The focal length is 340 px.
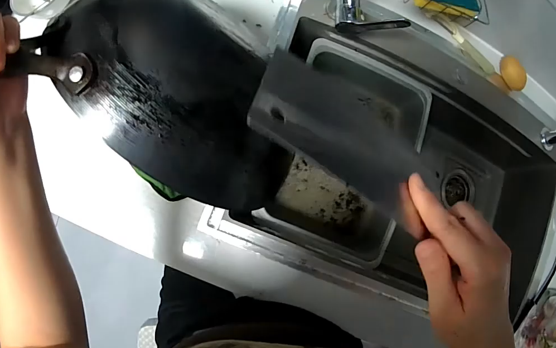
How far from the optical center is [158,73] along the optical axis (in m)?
0.225

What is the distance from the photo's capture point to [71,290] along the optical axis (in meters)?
0.248

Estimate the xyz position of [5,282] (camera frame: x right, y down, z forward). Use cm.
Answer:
(-21.5, 8.5, 20.0)

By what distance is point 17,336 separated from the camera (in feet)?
0.661

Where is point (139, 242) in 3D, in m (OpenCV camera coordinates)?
(-0.214, 0.107, 0.495)

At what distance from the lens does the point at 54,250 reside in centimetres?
23.6

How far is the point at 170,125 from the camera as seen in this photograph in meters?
0.233

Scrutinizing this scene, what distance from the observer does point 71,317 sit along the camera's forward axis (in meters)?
0.240

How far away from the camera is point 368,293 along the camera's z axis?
540mm

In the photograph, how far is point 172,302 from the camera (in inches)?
25.41

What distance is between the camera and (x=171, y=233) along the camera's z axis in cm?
50.4

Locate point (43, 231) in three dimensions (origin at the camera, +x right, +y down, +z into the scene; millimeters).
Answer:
(-185, 44, 224)
